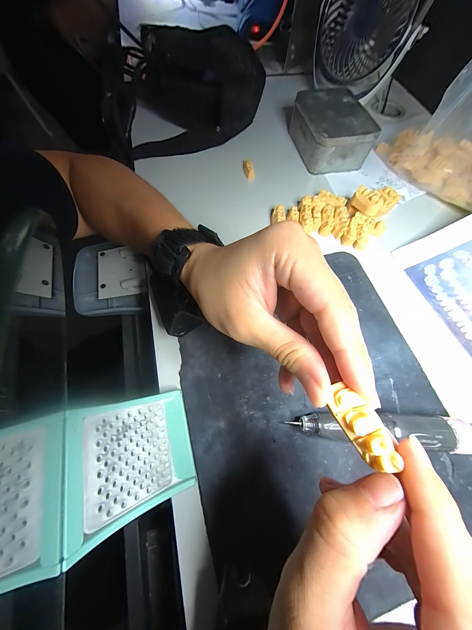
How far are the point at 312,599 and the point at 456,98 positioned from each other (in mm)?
451

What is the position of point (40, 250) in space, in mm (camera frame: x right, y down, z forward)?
(-274, -90, 294)

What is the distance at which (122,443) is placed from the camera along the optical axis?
6.05 inches

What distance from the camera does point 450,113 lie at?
0.843 ft

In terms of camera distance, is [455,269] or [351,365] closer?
[351,365]

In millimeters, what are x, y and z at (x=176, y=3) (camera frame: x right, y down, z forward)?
(-145, -764, 516)

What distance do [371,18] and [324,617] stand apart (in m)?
0.62

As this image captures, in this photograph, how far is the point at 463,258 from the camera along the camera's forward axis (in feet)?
0.83

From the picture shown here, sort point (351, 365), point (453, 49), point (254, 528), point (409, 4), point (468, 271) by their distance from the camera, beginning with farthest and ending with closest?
point (453, 49)
point (409, 4)
point (468, 271)
point (254, 528)
point (351, 365)

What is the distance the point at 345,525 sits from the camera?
0.245ft

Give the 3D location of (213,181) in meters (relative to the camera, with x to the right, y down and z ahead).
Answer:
(-0.042, -0.253, 0.397)

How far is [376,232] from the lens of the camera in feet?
0.93

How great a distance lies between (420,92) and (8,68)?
1.28 metres

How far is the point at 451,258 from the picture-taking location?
0.26 metres

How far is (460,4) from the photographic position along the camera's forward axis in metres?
0.32

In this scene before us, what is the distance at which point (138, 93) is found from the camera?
357 mm

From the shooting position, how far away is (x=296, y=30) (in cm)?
39.0

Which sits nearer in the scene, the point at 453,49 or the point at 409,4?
the point at 409,4

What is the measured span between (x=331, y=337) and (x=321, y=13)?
558 millimetres

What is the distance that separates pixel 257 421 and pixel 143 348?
0.23m

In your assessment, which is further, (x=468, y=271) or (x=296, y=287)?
(x=468, y=271)

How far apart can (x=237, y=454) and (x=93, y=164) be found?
331 mm

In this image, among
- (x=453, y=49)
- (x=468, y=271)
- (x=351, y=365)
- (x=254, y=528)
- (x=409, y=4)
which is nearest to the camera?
(x=351, y=365)
